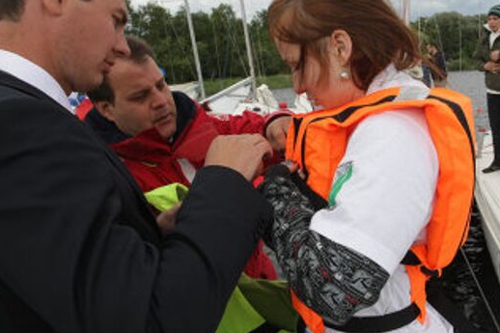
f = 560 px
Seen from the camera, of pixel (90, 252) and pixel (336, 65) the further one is pixel (336, 65).
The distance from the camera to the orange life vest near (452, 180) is 113.0 cm.
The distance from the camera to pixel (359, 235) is 103.6 cm.
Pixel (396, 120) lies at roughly 112.2 cm from the camera.
